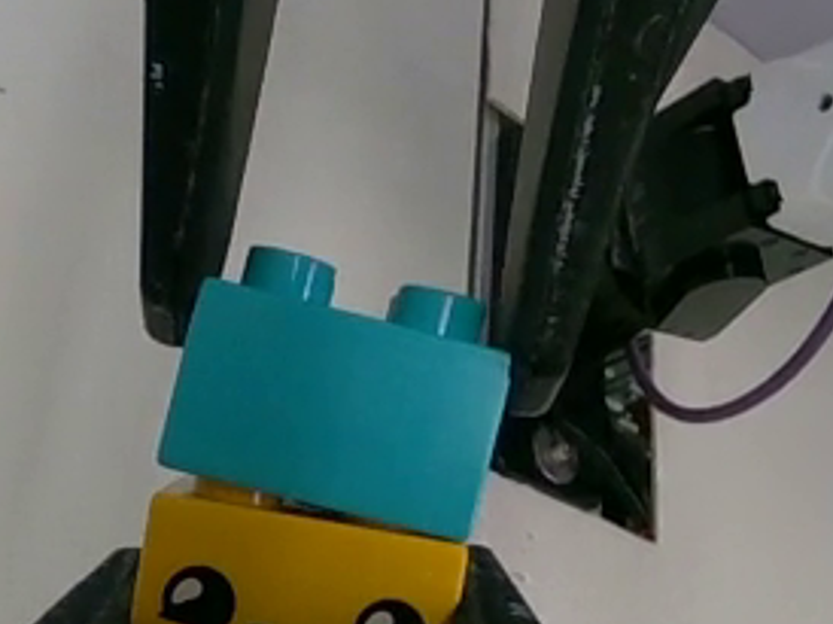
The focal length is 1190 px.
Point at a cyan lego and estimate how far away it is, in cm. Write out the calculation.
Position in the image: (311, 403)
Endpoints: (186, 350), (496, 428)
Apparent size = √((496 − 186)² + (428 − 350)²) = 320 px
True size ≈ 3.0 cm
Depth = focal length × true size ÷ apparent size = 1190 × 3.0 ÷ 320 = 11.2 cm
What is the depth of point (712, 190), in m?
0.46
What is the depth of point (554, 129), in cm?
10.8
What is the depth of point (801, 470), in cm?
68.7
